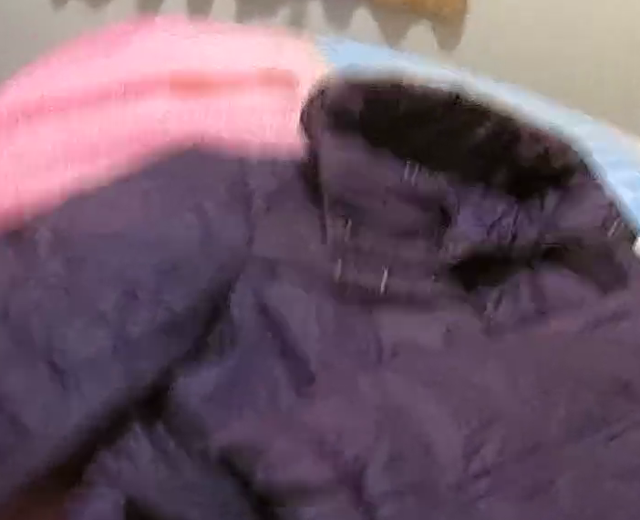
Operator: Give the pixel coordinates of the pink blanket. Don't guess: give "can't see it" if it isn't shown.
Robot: column 17, row 158
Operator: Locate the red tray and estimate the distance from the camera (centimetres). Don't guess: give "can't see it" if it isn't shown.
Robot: can't see it
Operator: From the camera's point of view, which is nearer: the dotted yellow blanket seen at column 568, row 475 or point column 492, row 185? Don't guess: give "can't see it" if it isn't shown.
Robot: can't see it
